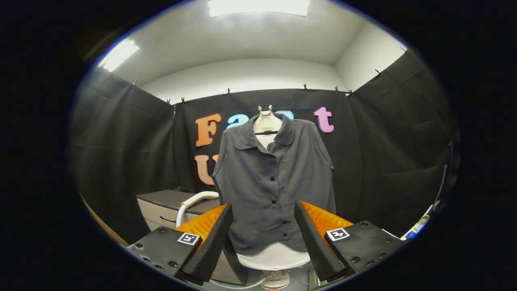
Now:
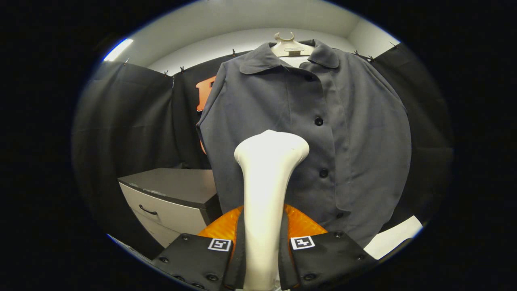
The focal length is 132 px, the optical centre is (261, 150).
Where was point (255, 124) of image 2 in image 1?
[242, 179]
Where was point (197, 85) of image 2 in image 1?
[196, 121]
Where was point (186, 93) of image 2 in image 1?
[186, 126]
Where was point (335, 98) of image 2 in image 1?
[283, 166]
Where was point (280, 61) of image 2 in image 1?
[257, 142]
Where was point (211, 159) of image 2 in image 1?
[222, 197]
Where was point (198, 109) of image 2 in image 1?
[197, 144]
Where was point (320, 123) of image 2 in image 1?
[273, 180]
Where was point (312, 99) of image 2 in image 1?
[270, 167]
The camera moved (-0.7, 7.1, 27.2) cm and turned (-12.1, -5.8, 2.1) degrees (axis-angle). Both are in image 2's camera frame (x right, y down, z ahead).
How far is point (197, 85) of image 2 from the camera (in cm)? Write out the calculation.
In image 1: (196, 121)
Lens distortion: too large to triangulate
Depth by eye ≈ 97.0 cm
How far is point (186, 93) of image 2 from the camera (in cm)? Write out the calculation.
In image 1: (186, 126)
Lens distortion: too large to triangulate
Depth by eye ≈ 99.7 cm
